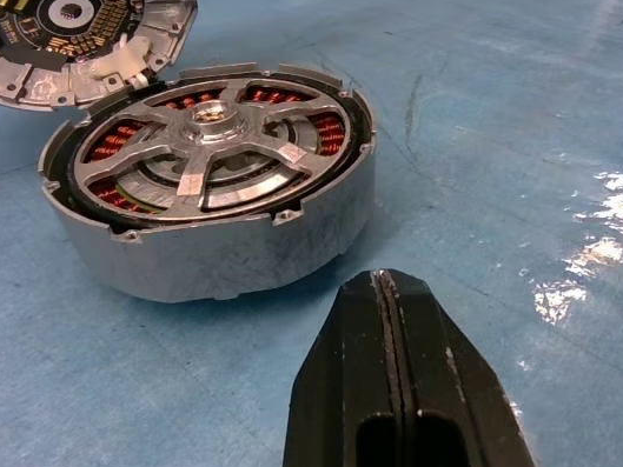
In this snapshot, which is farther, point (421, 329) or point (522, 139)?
point (522, 139)

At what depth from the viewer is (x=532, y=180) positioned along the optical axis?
163 mm

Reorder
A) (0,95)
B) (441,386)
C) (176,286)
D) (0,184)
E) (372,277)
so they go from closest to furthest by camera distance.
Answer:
(441,386)
(372,277)
(176,286)
(0,95)
(0,184)

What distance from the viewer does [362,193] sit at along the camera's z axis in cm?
13.0

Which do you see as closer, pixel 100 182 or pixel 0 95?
pixel 100 182

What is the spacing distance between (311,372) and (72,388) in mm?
74

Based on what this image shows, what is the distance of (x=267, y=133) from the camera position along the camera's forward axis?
147mm

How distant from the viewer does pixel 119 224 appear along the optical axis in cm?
11.6

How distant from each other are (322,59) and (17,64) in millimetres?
142

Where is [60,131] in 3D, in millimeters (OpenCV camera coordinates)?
(-76, -31, 143)

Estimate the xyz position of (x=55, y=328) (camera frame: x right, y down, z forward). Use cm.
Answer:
(-6.9, 2.6, 12.9)

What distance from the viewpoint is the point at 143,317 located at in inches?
5.11

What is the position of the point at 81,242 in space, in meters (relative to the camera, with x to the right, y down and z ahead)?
(-0.057, 0.002, 0.118)

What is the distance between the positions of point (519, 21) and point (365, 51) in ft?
0.356

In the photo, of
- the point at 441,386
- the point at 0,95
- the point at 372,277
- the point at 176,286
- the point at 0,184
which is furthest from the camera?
the point at 0,184

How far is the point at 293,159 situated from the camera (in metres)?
0.130

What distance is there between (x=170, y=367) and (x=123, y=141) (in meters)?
0.075

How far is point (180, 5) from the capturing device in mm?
175

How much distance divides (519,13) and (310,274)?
25.8cm

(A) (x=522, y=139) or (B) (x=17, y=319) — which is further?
(A) (x=522, y=139)

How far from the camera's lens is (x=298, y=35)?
0.275 meters

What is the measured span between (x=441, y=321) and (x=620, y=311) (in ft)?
0.253

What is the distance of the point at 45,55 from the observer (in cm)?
16.6
